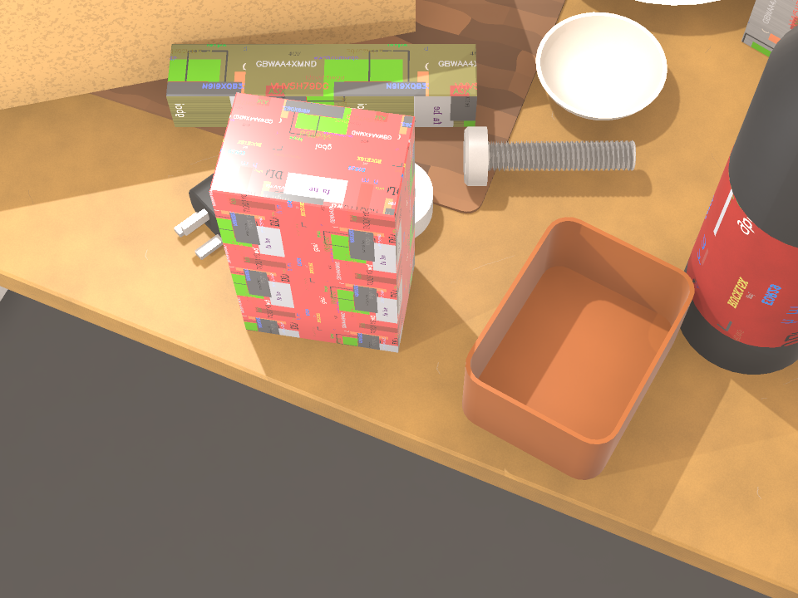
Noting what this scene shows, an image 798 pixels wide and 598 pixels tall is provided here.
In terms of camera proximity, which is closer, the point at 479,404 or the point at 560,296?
the point at 479,404

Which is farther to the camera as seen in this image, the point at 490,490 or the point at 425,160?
the point at 490,490

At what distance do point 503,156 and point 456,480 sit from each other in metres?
0.951

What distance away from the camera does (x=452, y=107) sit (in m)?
0.850

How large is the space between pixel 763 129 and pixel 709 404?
22.3 cm

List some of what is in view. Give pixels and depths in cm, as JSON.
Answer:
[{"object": "box", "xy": [318, 218], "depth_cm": 66.7}, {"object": "bowl", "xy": [601, 66], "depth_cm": 89.1}]

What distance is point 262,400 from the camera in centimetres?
177.6

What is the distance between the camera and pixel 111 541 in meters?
1.690

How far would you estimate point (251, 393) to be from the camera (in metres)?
1.781

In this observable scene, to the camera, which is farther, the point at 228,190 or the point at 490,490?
the point at 490,490

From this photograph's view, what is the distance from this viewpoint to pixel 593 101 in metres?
0.878

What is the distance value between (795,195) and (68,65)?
1.582 feet

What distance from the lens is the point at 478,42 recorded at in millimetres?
902

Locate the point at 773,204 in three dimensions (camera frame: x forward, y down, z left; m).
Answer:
(0.637, -0.046, -0.183)

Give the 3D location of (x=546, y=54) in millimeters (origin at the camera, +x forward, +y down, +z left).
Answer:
(878, -165, -100)

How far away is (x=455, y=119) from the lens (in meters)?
0.862

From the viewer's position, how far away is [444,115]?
858 millimetres

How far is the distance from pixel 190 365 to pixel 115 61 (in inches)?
38.38
